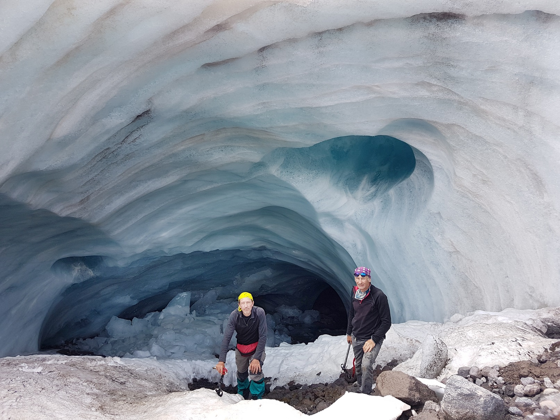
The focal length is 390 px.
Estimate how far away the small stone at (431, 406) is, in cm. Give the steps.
Opposite edges: (422, 407), (440, 409)
Physical size ≈ 11.5 cm
Size in pixels = sqrt((440 - 422)^2 + (409 - 407)^2) = 18 px
Distance from the camera = focal length * physical size / size in pixels = 390 * 11.5 / 18 = 249.2 cm
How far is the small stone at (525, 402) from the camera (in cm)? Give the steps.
Opposite edges: (514, 401), (537, 404)
Physical size ≈ 13.8 cm
Size in pixels = sqrt((537 - 514)^2 + (404 - 401)^2) = 23 px
Distance from the camera = focal length * physical size / size in pixels = 390 * 13.8 / 23 = 234.0 cm
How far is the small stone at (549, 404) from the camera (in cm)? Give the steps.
Opposite edges: (539, 402), (557, 406)
Physical size ≈ 10.7 cm
Size in pixels = sqrt((557 - 539)^2 + (406 - 402)^2) = 18 px
Distance from the camera = focal length * physical size / size in pixels = 390 * 10.7 / 18 = 231.8 cm
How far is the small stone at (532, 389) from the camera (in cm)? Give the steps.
Opposite edges: (523, 389), (540, 389)
Physical size ≈ 10.6 cm
Size in pixels = 540 - 523 = 17 px
Distance from the camera = focal length * physical size / size in pixels = 390 * 10.6 / 17 = 243.2 cm
